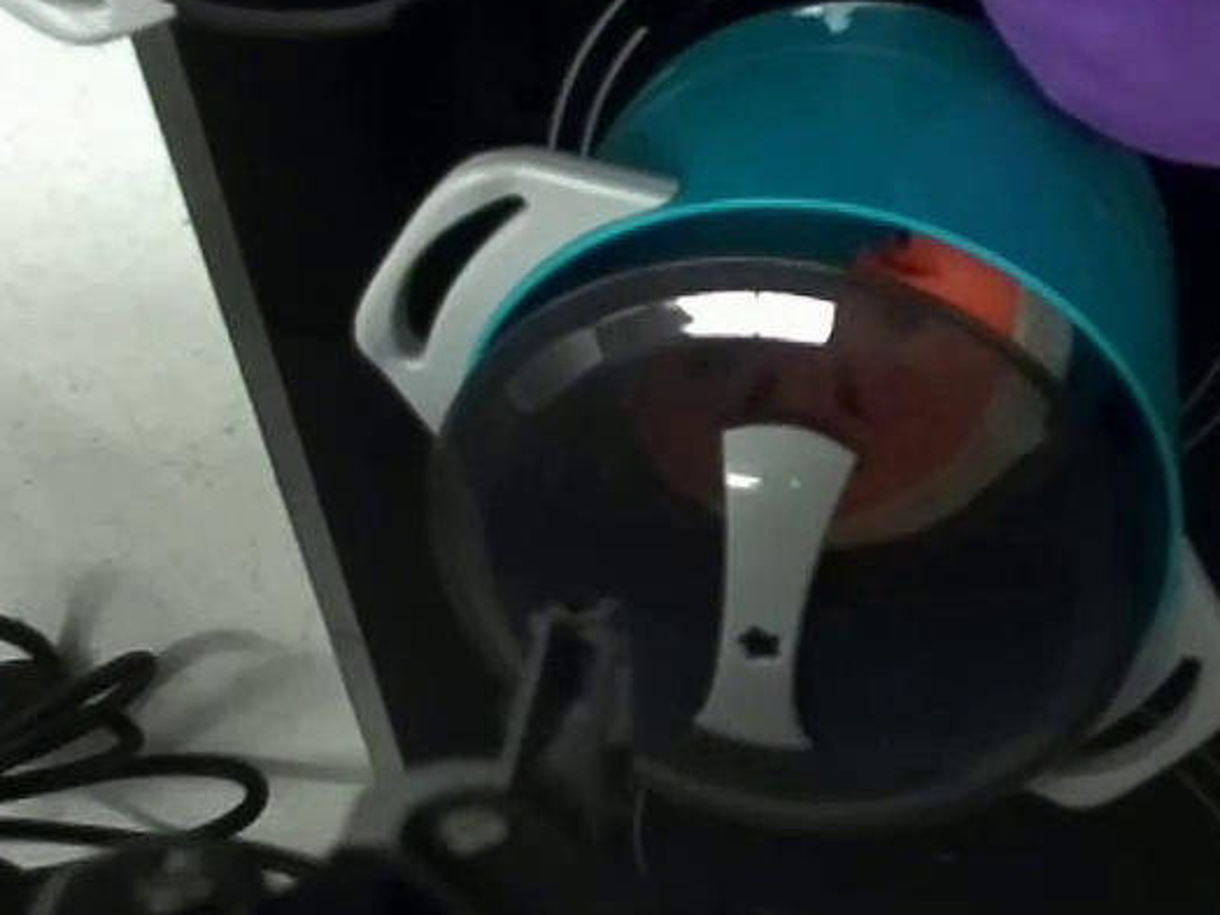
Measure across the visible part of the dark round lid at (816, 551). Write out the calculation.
Physical size ≈ 10.9 cm
Edge pixels: (524, 316), (1061, 748)
Apparent size = √((1061 - 524)² + (748 - 316)²) = 689 px
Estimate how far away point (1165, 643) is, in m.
0.27
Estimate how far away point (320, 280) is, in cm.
36.1
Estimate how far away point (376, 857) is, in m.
0.12
